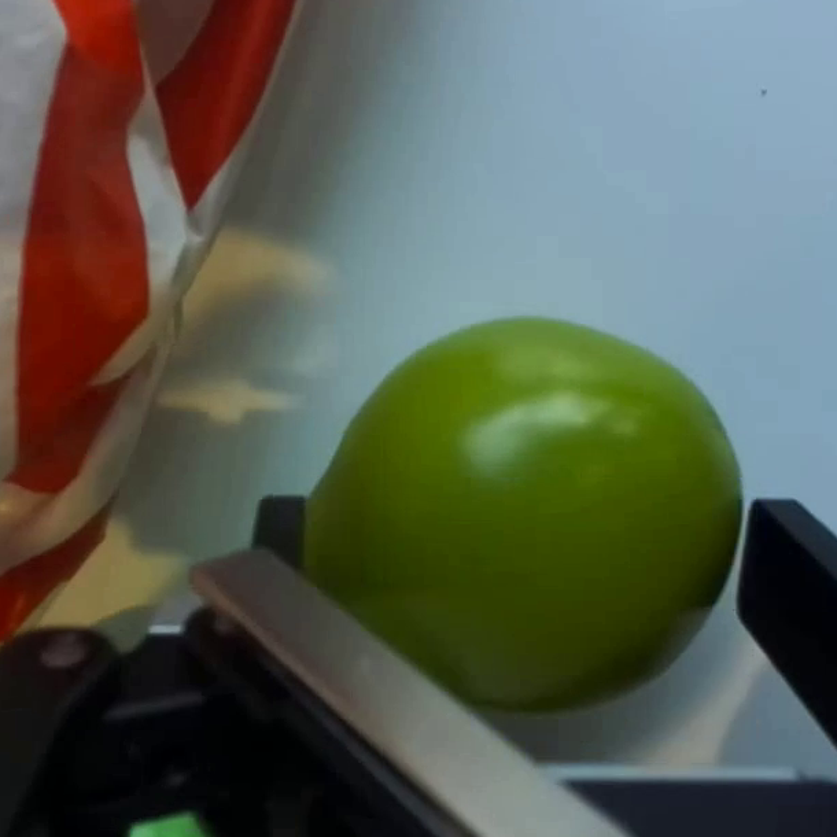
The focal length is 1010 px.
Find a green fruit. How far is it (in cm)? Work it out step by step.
Position in the image: (524, 501)
Opposite edges: (380, 387), (691, 631)
Span in the image = √((691 - 380)² + (631 - 387)²) = 395 px
Physical span ≈ 6.3 cm
Distance = focal length × physical span / span in the image = 1010 × 6.3 / 395 = 16.1 cm
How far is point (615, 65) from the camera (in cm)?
18.6
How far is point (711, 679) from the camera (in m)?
0.22
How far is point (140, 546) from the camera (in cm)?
22.3
